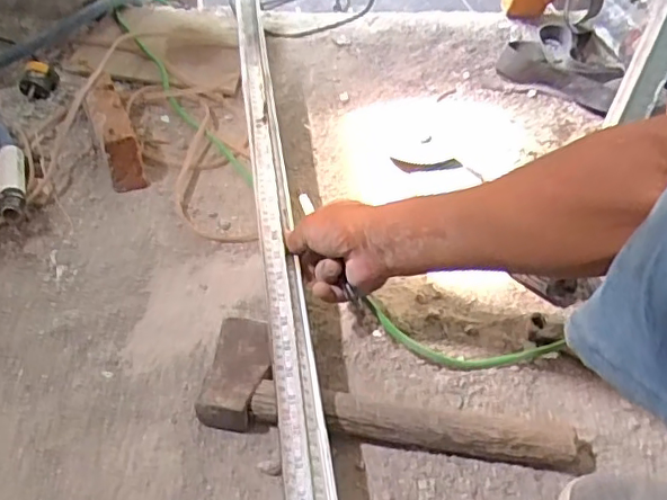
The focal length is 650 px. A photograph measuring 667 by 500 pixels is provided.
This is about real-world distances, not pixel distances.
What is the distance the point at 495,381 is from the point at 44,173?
530mm

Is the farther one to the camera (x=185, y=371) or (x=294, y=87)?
(x=294, y=87)

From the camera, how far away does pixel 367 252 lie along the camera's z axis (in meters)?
0.535

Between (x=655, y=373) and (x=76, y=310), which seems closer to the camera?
(x=655, y=373)

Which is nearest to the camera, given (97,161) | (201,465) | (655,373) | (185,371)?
(655,373)

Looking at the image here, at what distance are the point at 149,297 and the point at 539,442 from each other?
1.212ft

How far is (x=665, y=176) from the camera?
0.367m

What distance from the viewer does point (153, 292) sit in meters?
0.630

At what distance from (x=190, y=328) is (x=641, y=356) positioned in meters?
0.416

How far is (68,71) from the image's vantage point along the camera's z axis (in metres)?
0.864

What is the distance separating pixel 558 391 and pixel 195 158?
18.72 inches

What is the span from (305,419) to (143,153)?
421mm

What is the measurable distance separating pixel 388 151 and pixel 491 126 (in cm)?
17.0

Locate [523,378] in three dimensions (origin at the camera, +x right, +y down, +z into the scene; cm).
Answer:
(16.9, 11.5, 58.6)

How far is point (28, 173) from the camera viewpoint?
2.358 ft

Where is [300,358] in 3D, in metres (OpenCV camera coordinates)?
(-0.027, 0.089, 0.533)

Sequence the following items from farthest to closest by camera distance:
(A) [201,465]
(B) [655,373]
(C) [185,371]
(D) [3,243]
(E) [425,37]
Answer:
(E) [425,37] → (D) [3,243] → (C) [185,371] → (A) [201,465] → (B) [655,373]

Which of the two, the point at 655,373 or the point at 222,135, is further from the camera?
the point at 222,135

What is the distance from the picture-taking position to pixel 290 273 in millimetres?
586

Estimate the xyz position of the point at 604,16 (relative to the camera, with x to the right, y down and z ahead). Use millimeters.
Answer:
(436, -376, 1061)

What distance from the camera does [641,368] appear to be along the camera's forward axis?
0.977ft

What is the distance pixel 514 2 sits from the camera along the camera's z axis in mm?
1050

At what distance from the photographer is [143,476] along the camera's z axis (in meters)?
0.505
